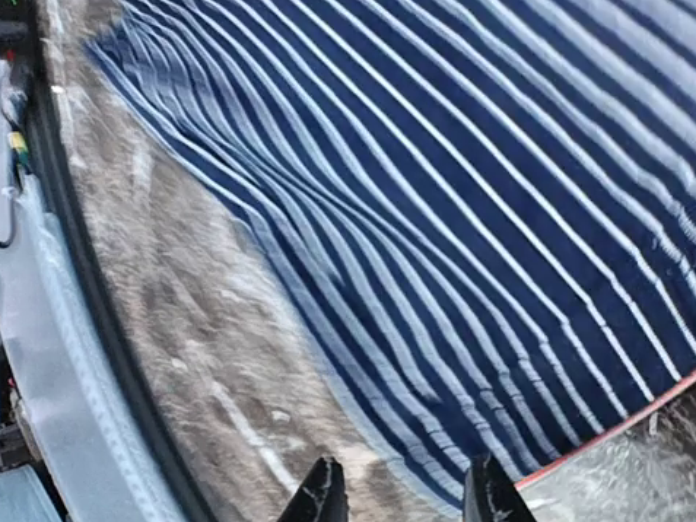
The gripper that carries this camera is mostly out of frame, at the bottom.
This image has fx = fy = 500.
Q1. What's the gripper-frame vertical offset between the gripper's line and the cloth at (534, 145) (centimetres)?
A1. up by 6.3 cm

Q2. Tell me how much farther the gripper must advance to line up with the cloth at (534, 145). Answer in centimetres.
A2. approximately 3.9 cm

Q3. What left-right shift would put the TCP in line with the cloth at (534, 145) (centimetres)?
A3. right by 2.7 cm

